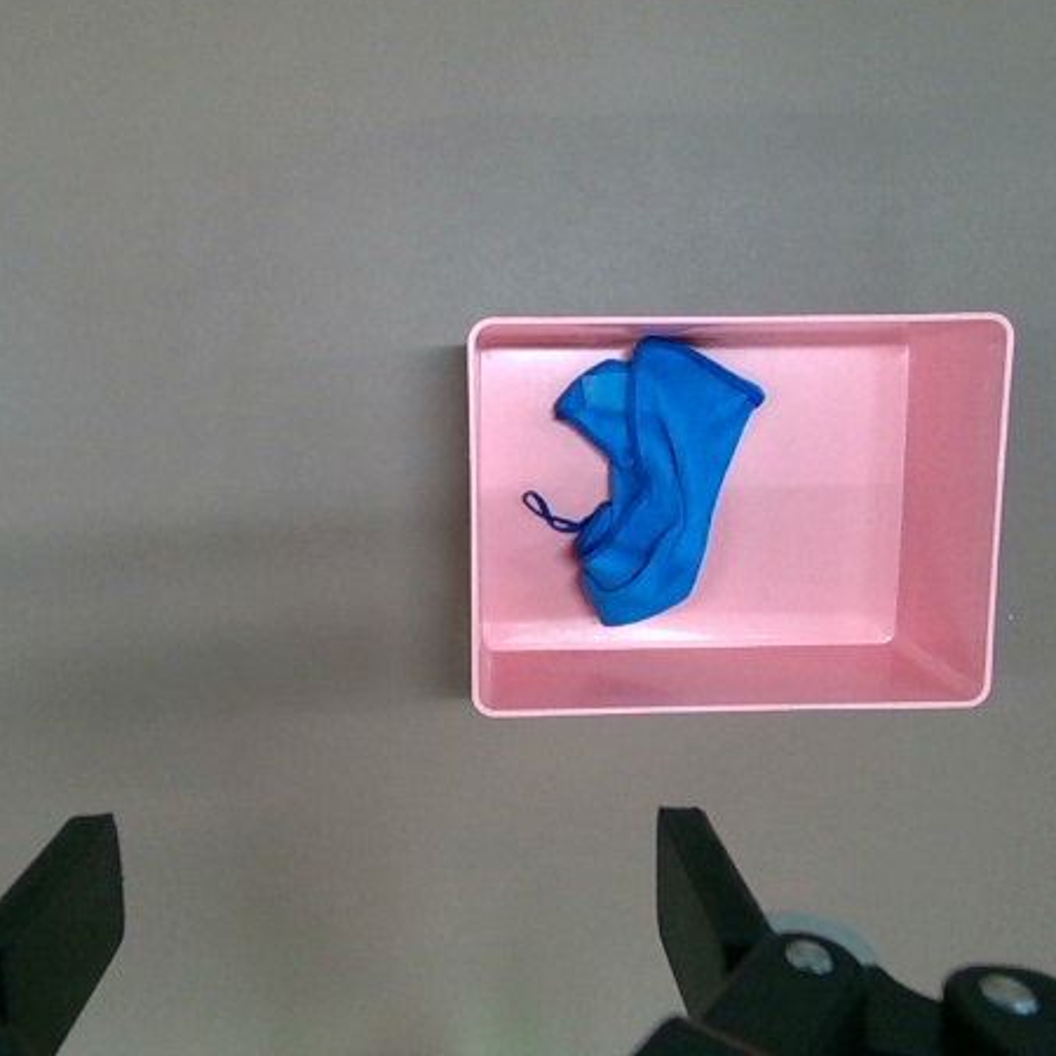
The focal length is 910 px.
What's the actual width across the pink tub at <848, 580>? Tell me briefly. Roughly 331 millimetres.
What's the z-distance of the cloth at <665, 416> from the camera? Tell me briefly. 601 millimetres from the camera.
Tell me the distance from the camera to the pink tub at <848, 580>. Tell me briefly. Looks like 647 millimetres.
